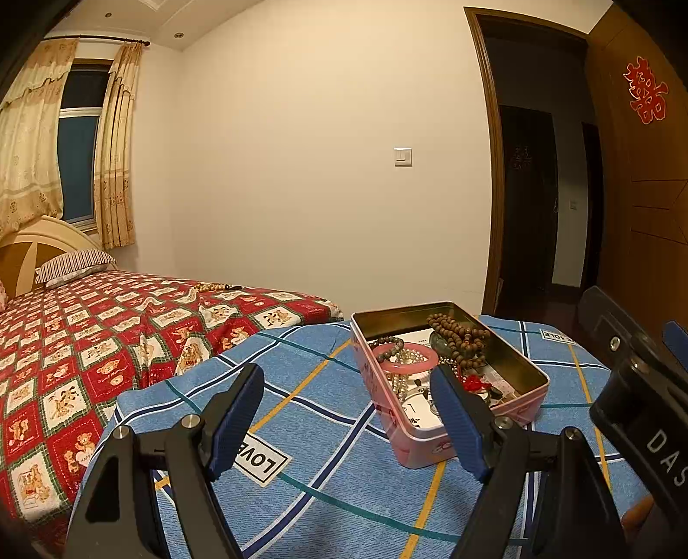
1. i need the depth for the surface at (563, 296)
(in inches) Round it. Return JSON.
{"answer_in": 90}
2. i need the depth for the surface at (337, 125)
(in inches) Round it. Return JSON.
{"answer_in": 50}
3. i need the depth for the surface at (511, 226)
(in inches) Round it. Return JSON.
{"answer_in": 92}
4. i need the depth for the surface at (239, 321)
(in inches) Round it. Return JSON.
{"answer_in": 17}
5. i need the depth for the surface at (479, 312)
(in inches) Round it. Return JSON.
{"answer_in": 49}
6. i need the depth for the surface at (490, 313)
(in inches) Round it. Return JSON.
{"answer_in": 49}
